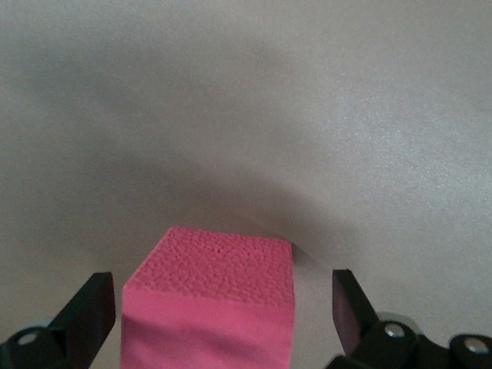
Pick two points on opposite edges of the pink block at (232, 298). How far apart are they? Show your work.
True size ≈ 5.8 cm
Endpoints: (123, 298), (293, 298)
Apparent size = 293 - 123 = 170 px
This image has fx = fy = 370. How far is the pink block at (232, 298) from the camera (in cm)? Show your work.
Distance = focal length × true size / apparent size = 370 × 5.8 / 170 = 12.6 cm
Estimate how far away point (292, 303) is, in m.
0.13
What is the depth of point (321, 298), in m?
0.18
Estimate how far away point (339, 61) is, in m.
0.17
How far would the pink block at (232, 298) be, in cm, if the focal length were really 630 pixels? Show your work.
Distance = focal length × true size / apparent size = 630 × 5.8 / 170 = 21.5 cm
